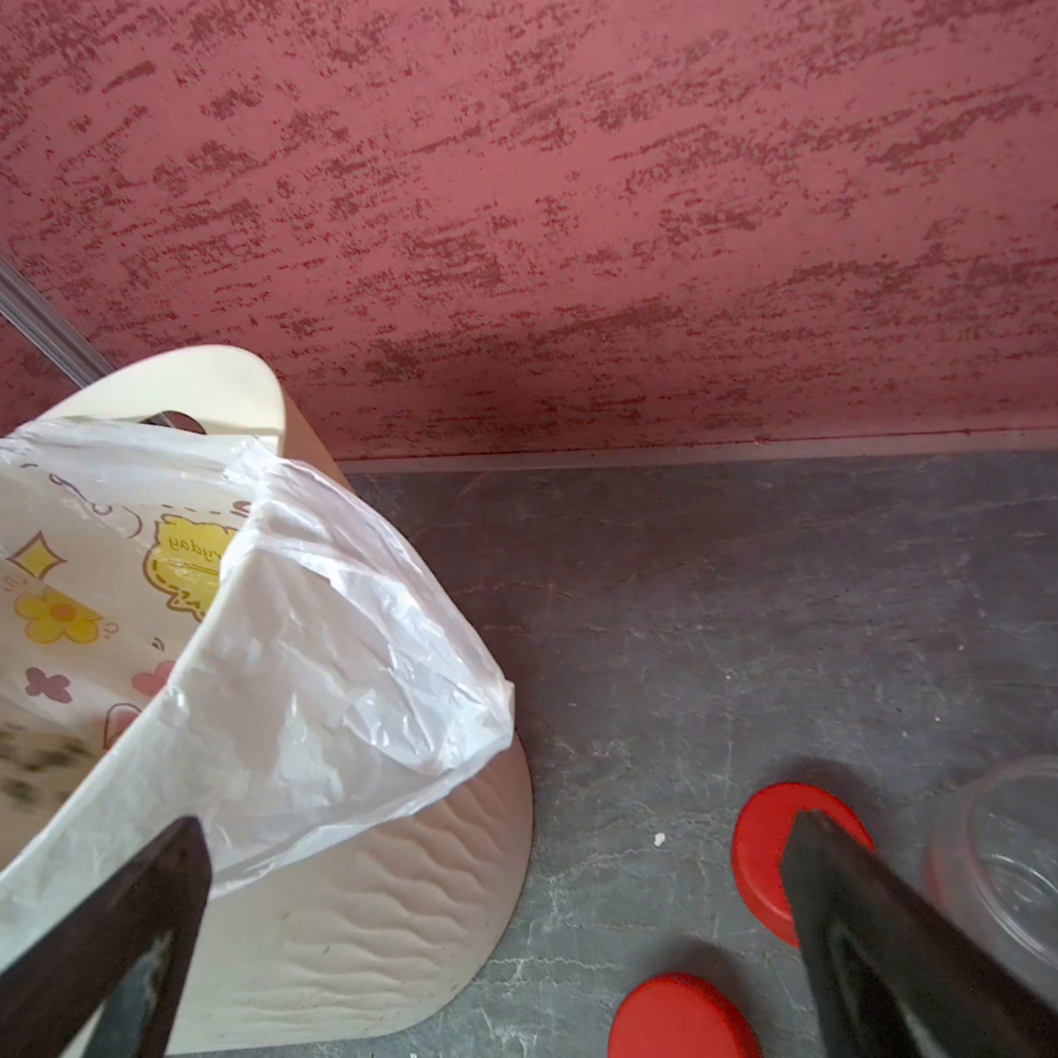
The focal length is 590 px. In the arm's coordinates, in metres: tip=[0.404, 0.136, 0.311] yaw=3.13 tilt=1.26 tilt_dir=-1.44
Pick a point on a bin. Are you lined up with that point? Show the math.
Bin: at (387, 917)
Going straight down, the gripper lands at: (727, 1035)
Offset right in the picture ≈ -0.113 m
Offset up in the picture ≈ 0.030 m
Picture right, in the arm's axes = (cos(yaw), sin(yaw)) = (cos(3.13), sin(3.13)) = (-1.000, 0.012)
Picture up, in the arm's axes = (-sin(yaw), cos(yaw)) = (-0.012, -1.000)
Move = offset right * picture right + offset up * picture up = -0.113 * (-1.000, 0.012) + 0.030 * (-0.012, -1.000) = (0.113, -0.031) m
Goal = tip + move = (0.404, 0.136) + (0.113, -0.031) = (0.517, 0.105) m
Distance to move = sqrt(0.113^2 + (-0.031)^2) = 0.117 m
Lined up (within 0.02 m)? 0.117 >= 0.02, so no
